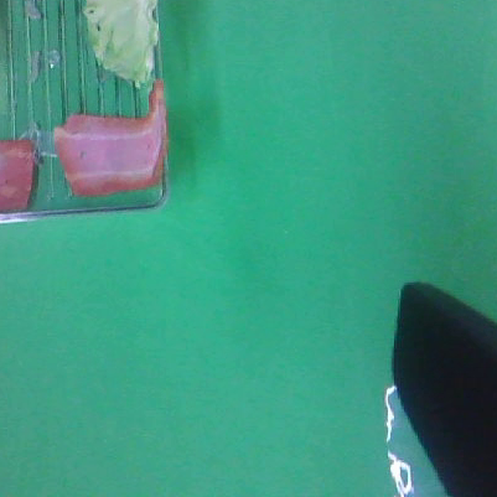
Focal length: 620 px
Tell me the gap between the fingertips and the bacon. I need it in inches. approximately 10.0 inches
